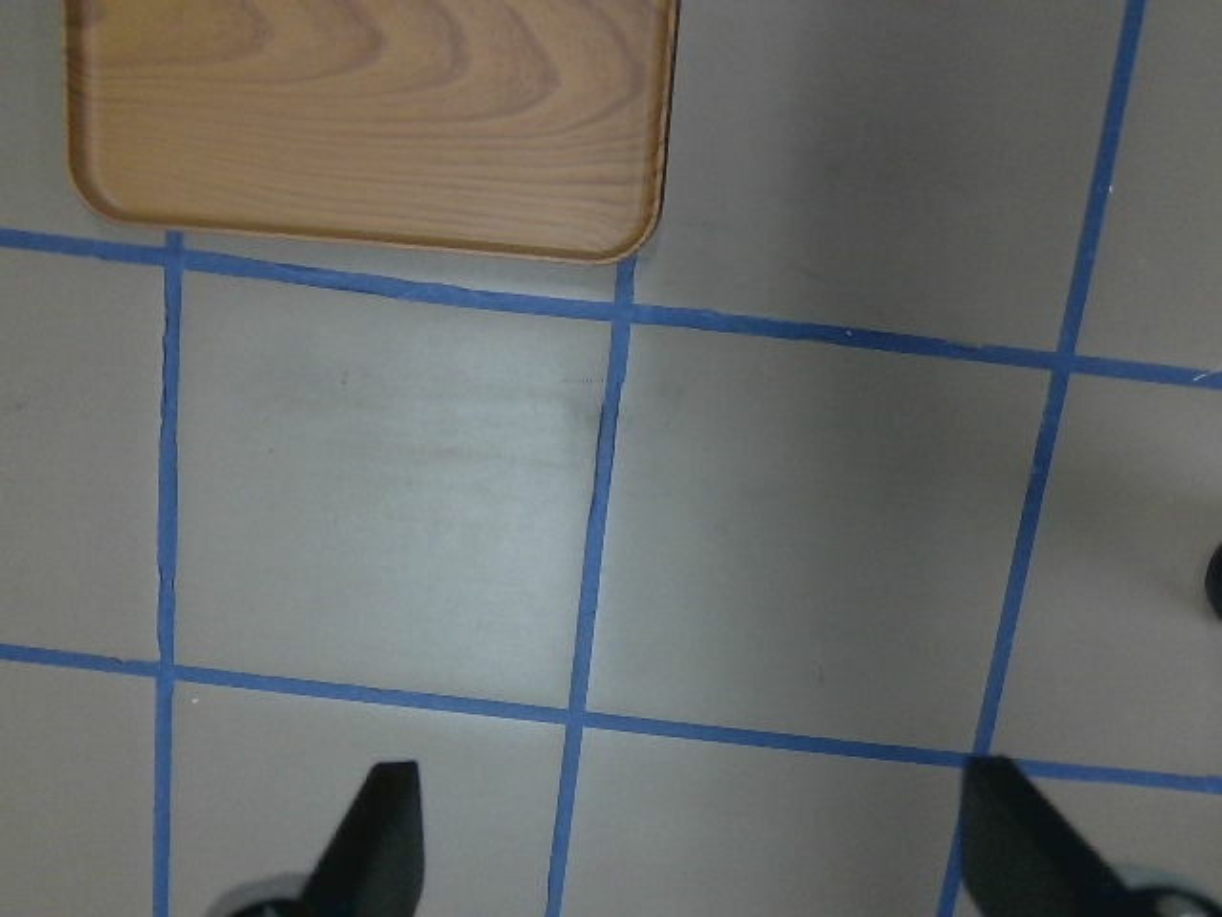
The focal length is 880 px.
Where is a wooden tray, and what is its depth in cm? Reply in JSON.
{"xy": [489, 125], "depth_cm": 45.7}
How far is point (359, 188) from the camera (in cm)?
46.3
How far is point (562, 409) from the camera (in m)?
0.487
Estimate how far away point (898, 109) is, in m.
0.457
